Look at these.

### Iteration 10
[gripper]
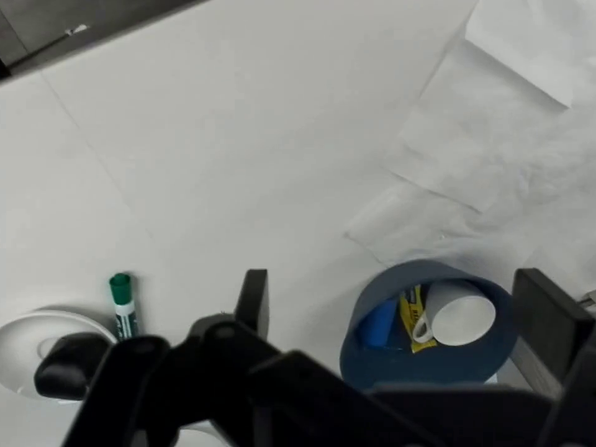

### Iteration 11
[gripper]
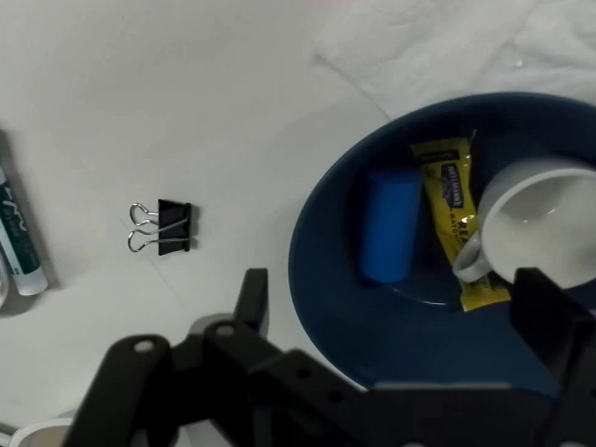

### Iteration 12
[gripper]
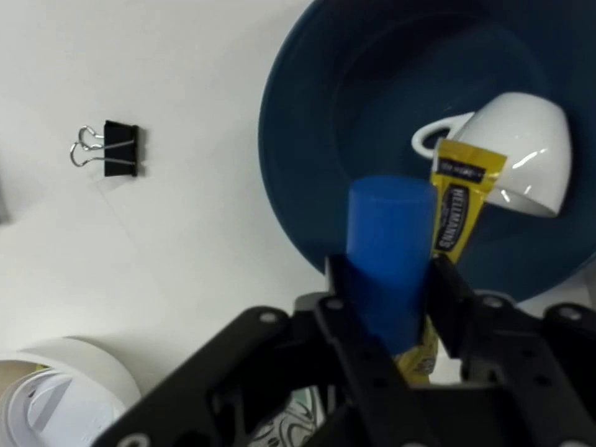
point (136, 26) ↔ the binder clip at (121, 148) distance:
7.2 cm
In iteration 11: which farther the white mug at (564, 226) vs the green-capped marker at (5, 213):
The green-capped marker
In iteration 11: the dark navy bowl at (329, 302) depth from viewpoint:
24.4 cm
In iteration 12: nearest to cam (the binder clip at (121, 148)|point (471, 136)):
Point (471, 136)
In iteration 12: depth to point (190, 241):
31.8 cm
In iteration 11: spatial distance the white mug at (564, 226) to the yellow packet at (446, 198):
5.9 cm
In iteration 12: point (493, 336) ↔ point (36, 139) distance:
30.2 cm
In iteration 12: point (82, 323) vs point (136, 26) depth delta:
10.5 cm
